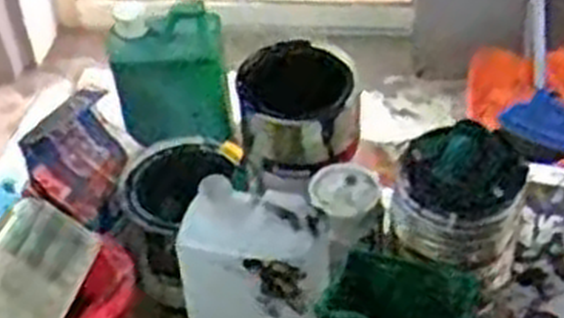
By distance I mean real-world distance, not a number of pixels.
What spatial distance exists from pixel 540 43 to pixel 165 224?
4.682ft

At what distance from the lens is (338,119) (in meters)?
0.99

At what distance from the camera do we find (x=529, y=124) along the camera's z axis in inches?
92.07

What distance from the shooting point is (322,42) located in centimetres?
247.6

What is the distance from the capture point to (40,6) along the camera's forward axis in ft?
8.37

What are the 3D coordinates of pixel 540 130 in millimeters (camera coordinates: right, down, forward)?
(580, -64, 2321)

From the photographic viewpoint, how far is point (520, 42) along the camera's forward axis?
213.4 cm

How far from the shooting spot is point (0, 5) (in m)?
2.45

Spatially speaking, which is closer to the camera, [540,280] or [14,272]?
[14,272]

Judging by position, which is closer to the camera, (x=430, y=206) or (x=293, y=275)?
(x=293, y=275)

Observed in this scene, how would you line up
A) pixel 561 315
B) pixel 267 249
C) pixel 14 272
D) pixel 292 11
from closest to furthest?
pixel 14 272
pixel 267 249
pixel 561 315
pixel 292 11

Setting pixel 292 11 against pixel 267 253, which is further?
pixel 292 11

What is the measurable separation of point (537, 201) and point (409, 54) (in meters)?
1.35

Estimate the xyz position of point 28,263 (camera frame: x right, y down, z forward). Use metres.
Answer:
(-0.100, 0.041, 0.417)

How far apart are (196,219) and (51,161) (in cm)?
17.3

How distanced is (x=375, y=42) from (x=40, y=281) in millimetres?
1998

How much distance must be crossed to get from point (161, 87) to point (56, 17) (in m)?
1.79

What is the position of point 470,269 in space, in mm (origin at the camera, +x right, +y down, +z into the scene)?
(156, 91, 856)

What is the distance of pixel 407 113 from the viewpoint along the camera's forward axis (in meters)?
2.43

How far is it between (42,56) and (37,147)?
1862 millimetres

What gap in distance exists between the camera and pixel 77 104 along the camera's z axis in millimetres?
829

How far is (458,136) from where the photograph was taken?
34.13 inches

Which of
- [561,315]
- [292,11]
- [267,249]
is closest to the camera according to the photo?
[267,249]
